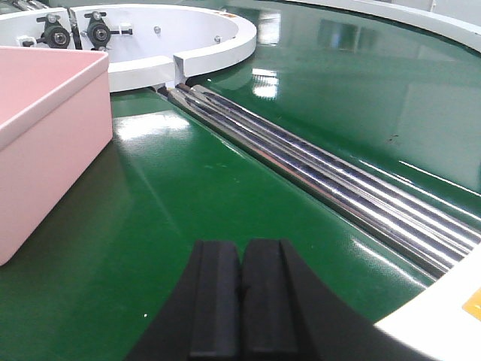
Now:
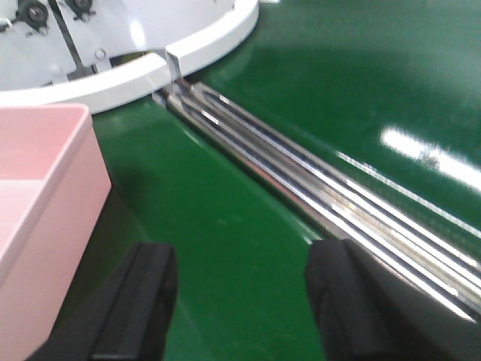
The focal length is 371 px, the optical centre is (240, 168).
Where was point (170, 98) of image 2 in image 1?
[172, 92]
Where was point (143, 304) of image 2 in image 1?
on the gripper
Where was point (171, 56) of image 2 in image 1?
[177, 59]
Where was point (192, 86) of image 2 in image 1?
[192, 88]
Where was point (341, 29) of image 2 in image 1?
[325, 64]
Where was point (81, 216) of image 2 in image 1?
[84, 141]
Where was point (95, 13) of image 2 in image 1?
[111, 47]
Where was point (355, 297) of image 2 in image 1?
on the gripper
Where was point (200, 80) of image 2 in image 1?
[200, 84]
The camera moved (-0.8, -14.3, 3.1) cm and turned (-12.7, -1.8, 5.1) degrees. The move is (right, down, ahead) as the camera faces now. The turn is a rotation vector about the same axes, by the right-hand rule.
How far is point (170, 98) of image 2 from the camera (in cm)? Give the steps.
Same point in image 1: (172, 92)
Lens distortion: small
Corrected for the turn = (172, 92) rotated by (12.7, 1.8, -5.1) degrees = (169, 8)
Disparity in y = 8 - 98 = -90 px
Pixels from centre = 8 - 168 = -160 px
Depth = (focal length · move down - pixels from centre · move ahead) / disparity = (371 · (-14.3) - (-160) · 3.1) / (-90) = (-5305.3 - (-496)) / (-90) = -4809.3 / (-90) = 53.4 cm
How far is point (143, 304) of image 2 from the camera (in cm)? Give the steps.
Same point in image 1: it moves with the camera, so can't triangulate
Estimated depth ≈ 8.5 cm
